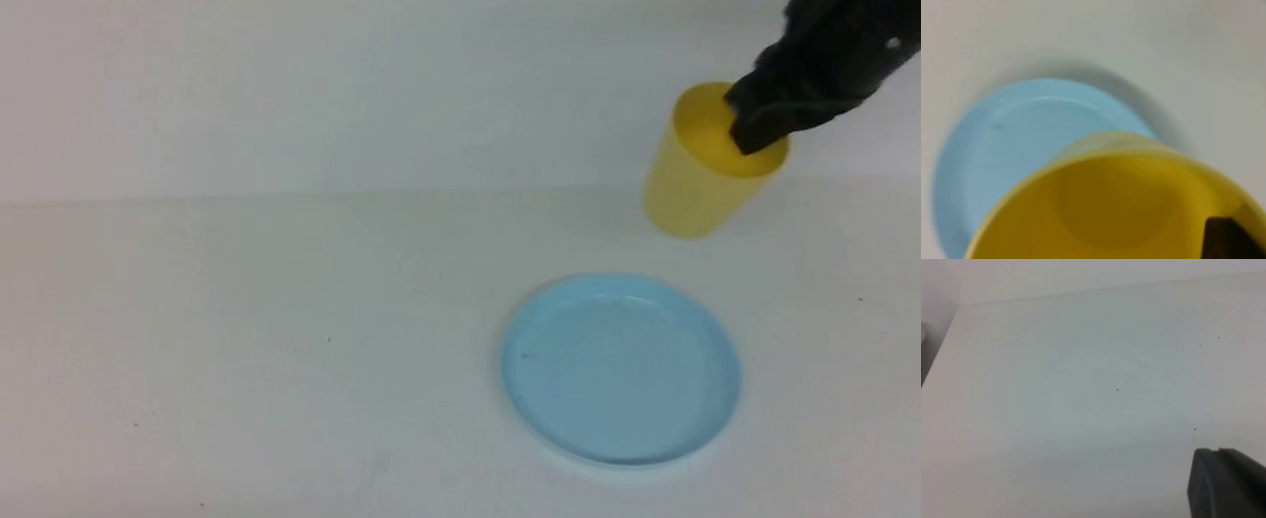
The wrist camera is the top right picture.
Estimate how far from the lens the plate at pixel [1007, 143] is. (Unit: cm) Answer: 32.7
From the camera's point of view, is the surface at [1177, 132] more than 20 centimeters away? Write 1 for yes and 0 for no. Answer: 1
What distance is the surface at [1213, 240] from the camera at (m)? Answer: 0.106
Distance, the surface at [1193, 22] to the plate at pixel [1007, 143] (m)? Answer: 0.179
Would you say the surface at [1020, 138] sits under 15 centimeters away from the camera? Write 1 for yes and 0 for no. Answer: 0
